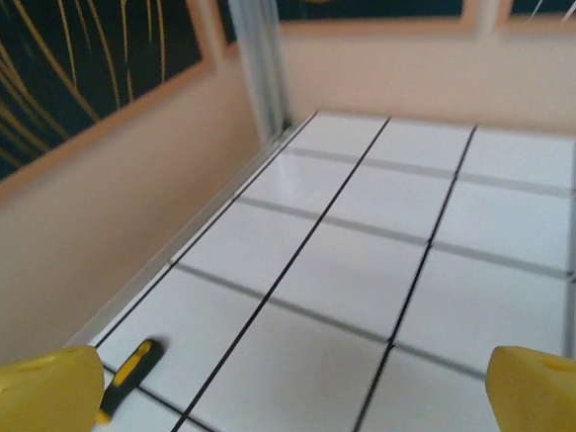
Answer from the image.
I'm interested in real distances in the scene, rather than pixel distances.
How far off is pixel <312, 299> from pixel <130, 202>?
~210 mm

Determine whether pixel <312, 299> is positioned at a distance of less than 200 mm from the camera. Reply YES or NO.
NO

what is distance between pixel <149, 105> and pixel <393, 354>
approx 322 mm

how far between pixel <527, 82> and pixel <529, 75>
Approximately 7 mm.

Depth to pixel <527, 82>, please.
That's 398 mm.

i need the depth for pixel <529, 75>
394 mm or so.

